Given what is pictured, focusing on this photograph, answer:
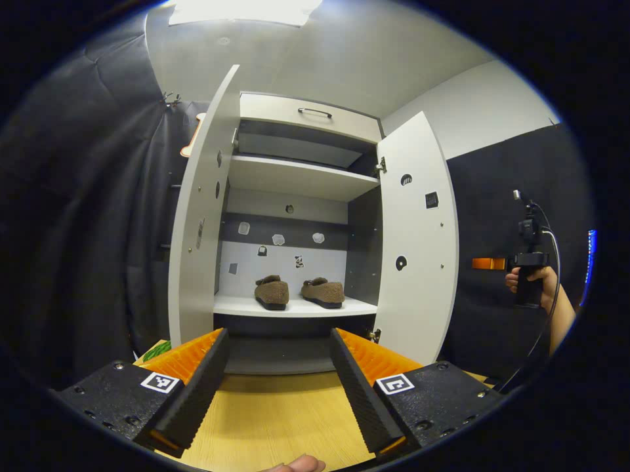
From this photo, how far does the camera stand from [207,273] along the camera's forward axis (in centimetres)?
35.6

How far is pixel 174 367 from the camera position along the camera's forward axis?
6.9cm

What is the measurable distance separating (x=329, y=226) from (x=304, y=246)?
13.9 centimetres

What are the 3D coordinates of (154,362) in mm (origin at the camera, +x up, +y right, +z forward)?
(-76, -80, 65)

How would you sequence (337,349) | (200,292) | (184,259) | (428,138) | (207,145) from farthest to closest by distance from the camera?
(428,138) > (200,292) > (207,145) > (184,259) > (337,349)

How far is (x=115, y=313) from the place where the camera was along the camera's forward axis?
1.454 ft

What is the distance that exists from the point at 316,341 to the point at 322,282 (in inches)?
11.57

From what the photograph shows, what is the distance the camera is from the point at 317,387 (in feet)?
1.550

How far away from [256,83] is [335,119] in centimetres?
149.9

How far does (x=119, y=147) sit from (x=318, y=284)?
2.998ft

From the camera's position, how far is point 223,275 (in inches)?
26.67

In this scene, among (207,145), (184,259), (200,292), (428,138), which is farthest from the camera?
(428,138)

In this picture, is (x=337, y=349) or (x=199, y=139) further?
(x=199, y=139)

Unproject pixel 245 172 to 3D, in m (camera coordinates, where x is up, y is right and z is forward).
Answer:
(0.225, -0.211, 0.597)

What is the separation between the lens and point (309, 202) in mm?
815

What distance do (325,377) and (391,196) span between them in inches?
25.83

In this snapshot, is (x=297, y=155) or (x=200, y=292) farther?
(x=297, y=155)

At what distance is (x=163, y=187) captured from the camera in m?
0.676

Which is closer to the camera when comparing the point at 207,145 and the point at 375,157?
the point at 207,145

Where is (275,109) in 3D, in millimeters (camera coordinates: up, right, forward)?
(460, -106, 547)

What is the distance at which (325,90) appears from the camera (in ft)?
4.956

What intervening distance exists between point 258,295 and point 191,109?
1026 millimetres

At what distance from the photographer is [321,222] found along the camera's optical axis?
823 mm
